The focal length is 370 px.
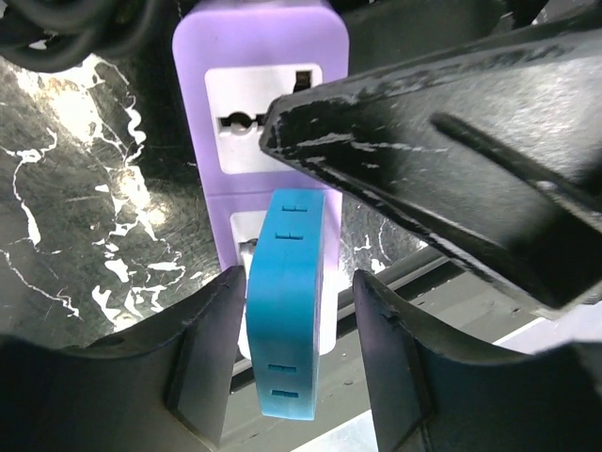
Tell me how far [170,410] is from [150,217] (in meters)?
0.107

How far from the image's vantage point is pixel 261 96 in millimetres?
107

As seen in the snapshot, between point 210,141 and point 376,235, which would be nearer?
point 210,141

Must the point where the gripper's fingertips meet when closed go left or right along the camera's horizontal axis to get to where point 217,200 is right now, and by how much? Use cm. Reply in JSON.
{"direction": "left", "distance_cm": 2.8}

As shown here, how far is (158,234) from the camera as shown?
166 millimetres

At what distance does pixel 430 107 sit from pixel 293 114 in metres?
0.027

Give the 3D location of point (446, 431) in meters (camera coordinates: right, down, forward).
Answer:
(0.024, 0.034, 0.061)

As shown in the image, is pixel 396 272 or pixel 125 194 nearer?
pixel 125 194

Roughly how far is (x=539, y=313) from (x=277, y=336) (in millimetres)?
66

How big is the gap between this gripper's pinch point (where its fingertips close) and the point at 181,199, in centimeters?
6.1

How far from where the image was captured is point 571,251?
3.17 inches

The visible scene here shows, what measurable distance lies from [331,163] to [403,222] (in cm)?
2.2

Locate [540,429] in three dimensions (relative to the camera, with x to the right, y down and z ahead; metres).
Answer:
(0.026, 0.022, 0.040)

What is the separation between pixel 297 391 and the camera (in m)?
0.120

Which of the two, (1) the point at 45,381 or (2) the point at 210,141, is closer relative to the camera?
(1) the point at 45,381

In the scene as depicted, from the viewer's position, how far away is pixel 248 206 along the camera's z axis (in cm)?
13.1

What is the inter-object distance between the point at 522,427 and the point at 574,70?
0.191 ft

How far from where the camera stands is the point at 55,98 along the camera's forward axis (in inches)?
4.87

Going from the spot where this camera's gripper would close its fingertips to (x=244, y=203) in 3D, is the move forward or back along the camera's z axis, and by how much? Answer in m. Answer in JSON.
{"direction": "back", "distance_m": 0.019}

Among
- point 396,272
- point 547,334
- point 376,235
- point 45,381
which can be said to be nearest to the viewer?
point 45,381

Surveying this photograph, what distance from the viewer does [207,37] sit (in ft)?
0.318

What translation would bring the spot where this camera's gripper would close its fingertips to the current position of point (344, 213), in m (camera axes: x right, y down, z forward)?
(0.024, -0.028, 0.046)

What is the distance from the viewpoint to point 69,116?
12.8 centimetres

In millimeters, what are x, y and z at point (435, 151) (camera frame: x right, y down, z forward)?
(27, -16, 74)

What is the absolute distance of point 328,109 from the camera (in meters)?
0.072

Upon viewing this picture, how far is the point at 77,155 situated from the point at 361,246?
0.480ft

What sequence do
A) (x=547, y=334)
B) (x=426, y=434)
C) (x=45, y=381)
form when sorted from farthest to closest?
(x=547, y=334)
(x=426, y=434)
(x=45, y=381)
